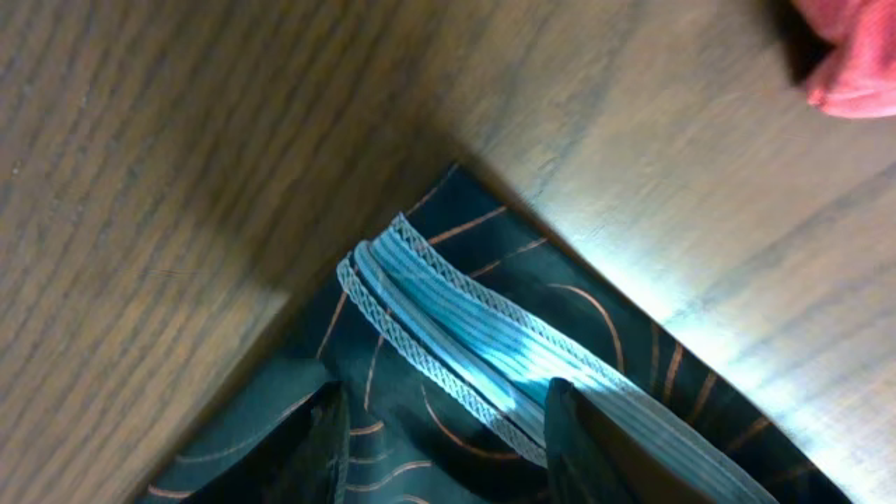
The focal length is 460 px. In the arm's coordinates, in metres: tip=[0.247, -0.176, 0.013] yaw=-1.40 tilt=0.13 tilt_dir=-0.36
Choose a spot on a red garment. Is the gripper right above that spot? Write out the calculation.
Red garment: at (850, 84)
Going straight down, the gripper lands at: (438, 368)
Error right in the image ≈ 0.072 m
Error up in the image ≈ 0.066 m
Image right, in the arm's axes = (cos(yaw), sin(yaw)) = (cos(-1.40), sin(-1.40)) = (0.170, -0.985)
Image up, in the arm's axes = (-sin(yaw), cos(yaw)) = (0.985, 0.170)
Move = error right · image right + error up · image up = 0.072 · (0.170, -0.985) + 0.066 · (0.985, 0.170) = (0.077, -0.060) m
Target = tip + move = (0.247, -0.176) + (0.077, -0.060) = (0.324, -0.236) m
Length of the move = √(0.077² + (-0.060)²) = 0.098 m
Lined up (within 0.02 m)? 0.098 ≥ 0.02, so no
